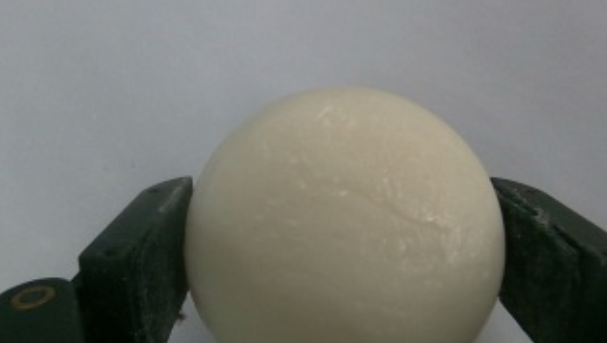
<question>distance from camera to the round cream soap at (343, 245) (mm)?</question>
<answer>The camera is 72 mm from the round cream soap at (343, 245).</answer>
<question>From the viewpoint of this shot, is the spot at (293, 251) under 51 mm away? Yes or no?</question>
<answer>no</answer>
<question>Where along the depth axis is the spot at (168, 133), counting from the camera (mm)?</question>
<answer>It's about 138 mm away.</answer>
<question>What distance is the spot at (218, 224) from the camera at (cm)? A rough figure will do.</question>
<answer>8 cm or so.</answer>
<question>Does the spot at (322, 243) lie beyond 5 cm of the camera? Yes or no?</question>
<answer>yes</answer>
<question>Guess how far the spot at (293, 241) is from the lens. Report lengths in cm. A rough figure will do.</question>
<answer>It's 7 cm away.</answer>
